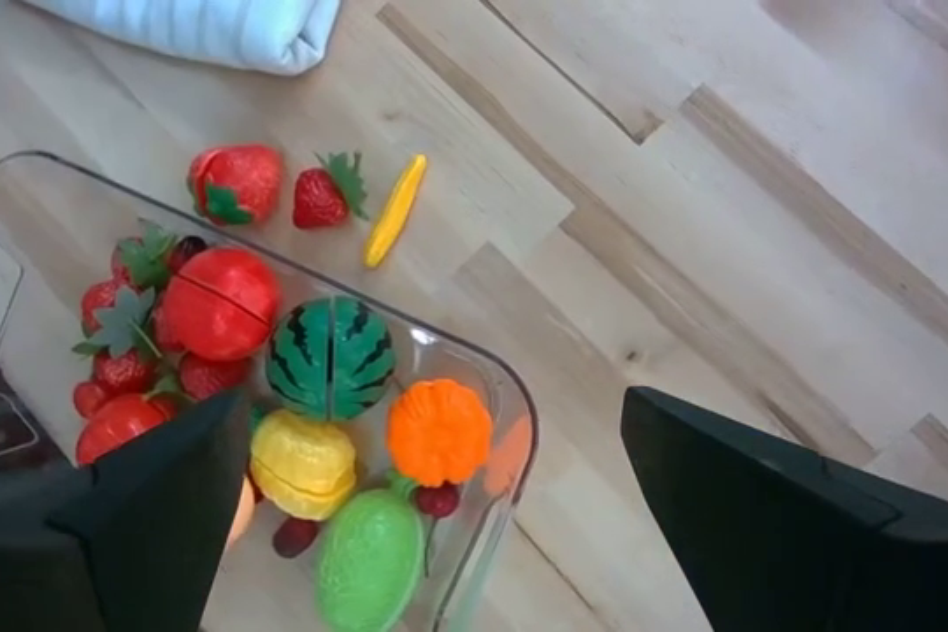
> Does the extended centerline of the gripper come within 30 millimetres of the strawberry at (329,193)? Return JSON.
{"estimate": false}
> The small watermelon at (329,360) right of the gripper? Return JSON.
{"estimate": false}
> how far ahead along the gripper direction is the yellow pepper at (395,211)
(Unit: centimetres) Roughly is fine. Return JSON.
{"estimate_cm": 21}
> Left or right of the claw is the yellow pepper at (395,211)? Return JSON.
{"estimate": "left"}
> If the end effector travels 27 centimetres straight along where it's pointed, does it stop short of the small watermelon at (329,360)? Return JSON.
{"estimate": false}
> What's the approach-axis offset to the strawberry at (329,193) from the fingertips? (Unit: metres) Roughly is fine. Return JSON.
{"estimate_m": 0.20}
